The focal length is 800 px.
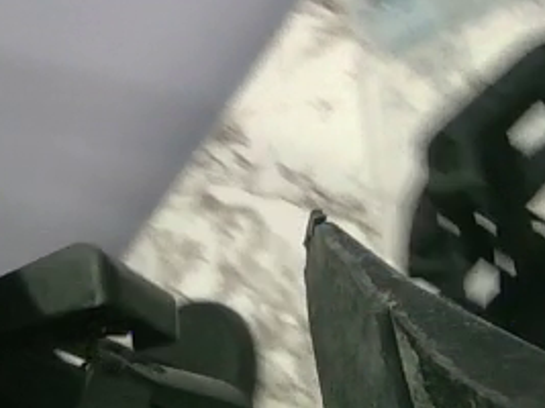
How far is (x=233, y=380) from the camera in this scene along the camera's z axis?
467mm

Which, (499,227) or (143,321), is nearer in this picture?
(143,321)

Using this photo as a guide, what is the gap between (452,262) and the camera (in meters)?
0.166

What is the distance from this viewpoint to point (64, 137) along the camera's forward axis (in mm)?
581

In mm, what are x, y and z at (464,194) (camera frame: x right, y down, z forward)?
(36, -2, 160)

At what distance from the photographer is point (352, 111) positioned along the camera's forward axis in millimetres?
517

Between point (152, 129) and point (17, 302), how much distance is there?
1.612 ft

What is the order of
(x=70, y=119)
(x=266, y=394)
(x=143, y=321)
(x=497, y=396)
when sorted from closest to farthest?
1. (x=497, y=396)
2. (x=143, y=321)
3. (x=266, y=394)
4. (x=70, y=119)

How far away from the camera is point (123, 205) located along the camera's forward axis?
2.070ft

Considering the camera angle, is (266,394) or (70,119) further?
(70,119)

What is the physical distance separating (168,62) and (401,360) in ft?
1.741

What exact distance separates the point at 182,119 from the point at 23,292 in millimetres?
501

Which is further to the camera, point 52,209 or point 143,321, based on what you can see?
point 52,209

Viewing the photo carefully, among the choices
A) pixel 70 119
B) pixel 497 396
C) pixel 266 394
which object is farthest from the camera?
pixel 70 119

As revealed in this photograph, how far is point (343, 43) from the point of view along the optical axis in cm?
54.9

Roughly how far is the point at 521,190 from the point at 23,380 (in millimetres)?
106

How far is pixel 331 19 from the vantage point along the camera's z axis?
1.865ft

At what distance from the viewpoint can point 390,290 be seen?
113mm

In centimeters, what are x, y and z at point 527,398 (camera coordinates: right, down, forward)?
(2.2, 1.7, 7.5)

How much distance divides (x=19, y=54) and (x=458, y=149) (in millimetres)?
441

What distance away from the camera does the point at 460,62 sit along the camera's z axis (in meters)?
0.479

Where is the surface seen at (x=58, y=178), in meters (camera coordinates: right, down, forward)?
(-0.162, -0.019, 0.591)

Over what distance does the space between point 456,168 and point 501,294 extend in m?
0.035
